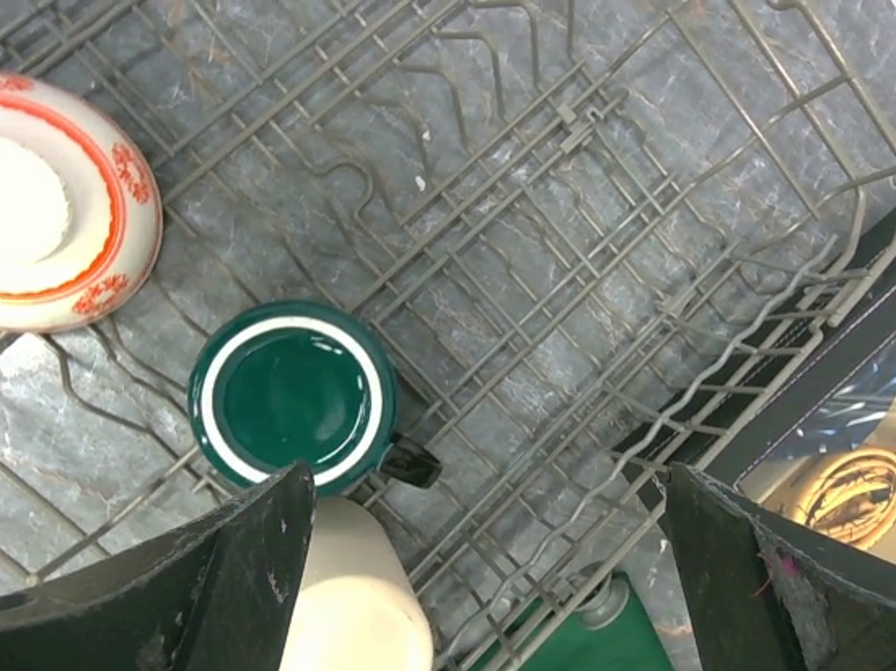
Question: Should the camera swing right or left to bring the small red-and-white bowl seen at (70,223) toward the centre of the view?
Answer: Left

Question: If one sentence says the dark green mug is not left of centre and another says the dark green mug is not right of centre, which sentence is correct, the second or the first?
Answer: The second

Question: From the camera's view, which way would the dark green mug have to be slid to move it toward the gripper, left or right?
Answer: Right

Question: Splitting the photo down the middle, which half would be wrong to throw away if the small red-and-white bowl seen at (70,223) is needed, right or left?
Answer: Left

